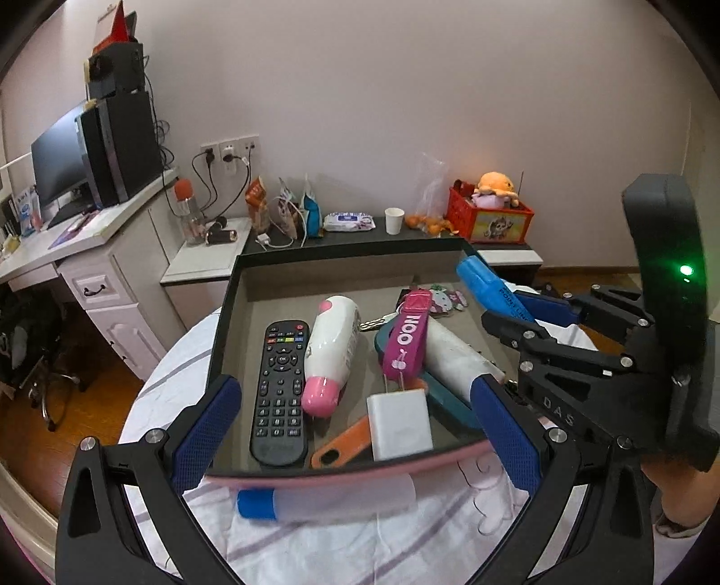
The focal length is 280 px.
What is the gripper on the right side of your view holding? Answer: It is holding a bright blue object that looks like a marker or highlighter.
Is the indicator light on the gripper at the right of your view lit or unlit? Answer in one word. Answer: Lit
How far is the surface at [193, 196] from where the picture was taken, in centimeters? Answer in a sentence. Answer: From the viewpoint of this photo, the surface at [193, 196] is 84.2 centimeters away.
Please tell me the depth of the pink-capped bottle at [331, 356] as seen from the camera. Use centimeters. Answer in a sentence. Answer: From the viewpoint of this photo, the pink-capped bottle at [331, 356] is 21.2 centimeters away.
Estimate the distance from the camera to the open box at [315, 266]. Use centimeters. Answer in a sentence. Answer: Relative to the camera, the open box at [315, 266] sits at a depth of 31.5 centimeters.
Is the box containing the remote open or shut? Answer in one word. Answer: Open
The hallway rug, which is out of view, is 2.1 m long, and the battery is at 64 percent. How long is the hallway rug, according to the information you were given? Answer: The hallway rug is 2.1 m long.
What depth does the camera see the white charger at [399, 425] at, in centimeters? Answer in a sentence. Answer: In camera coordinates, the white charger at [399, 425] has a depth of 16.9 centimeters.
